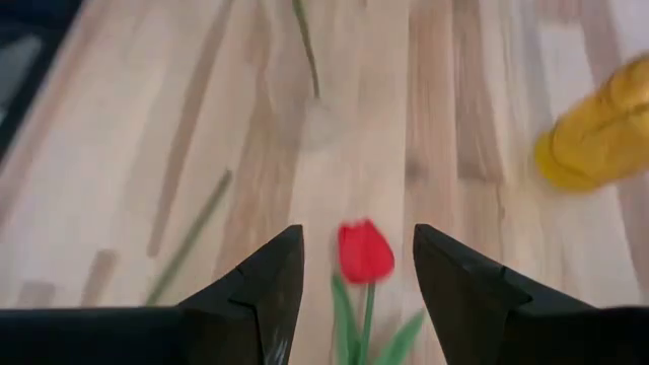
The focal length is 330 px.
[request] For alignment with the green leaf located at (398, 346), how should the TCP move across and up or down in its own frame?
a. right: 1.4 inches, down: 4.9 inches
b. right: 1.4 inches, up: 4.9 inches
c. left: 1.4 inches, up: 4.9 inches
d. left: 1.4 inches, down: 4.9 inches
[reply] a. right: 1.4 inches, down: 4.9 inches
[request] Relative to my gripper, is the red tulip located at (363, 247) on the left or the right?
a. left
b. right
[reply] b. right
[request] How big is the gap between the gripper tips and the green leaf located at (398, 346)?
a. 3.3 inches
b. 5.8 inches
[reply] b. 5.8 inches
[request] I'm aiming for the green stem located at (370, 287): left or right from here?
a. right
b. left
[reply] a. right
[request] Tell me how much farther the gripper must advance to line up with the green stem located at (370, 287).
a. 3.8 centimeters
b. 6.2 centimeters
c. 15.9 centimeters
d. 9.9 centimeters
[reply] d. 9.9 centimeters
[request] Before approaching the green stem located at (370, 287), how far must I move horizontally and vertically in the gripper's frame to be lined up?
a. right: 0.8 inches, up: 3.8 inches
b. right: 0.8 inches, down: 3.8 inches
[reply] b. right: 0.8 inches, down: 3.8 inches
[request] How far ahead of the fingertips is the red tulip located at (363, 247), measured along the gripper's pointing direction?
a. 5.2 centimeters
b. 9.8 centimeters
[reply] b. 9.8 centimeters
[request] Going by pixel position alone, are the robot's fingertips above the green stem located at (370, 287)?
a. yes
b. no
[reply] a. yes
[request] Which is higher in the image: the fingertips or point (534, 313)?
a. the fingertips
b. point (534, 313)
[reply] a. the fingertips
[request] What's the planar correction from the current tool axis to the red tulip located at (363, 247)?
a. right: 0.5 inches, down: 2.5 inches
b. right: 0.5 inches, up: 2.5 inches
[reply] a. right: 0.5 inches, down: 2.5 inches
